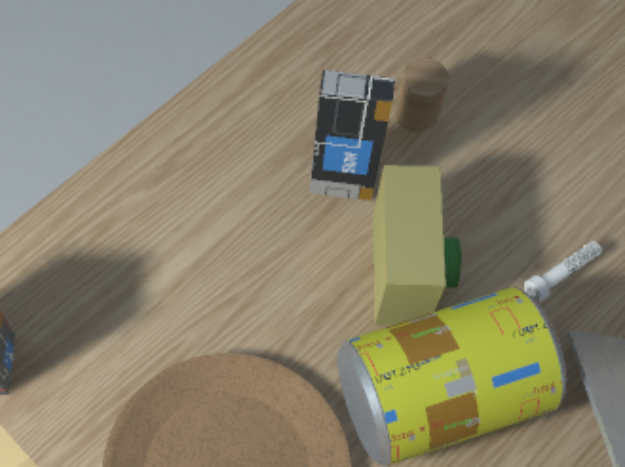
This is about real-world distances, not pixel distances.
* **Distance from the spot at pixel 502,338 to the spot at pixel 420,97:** 7.2 inches
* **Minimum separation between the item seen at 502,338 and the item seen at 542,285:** 1.1 inches
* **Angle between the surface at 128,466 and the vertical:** 68°
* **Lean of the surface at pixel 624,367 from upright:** 46°
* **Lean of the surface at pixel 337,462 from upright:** 67°
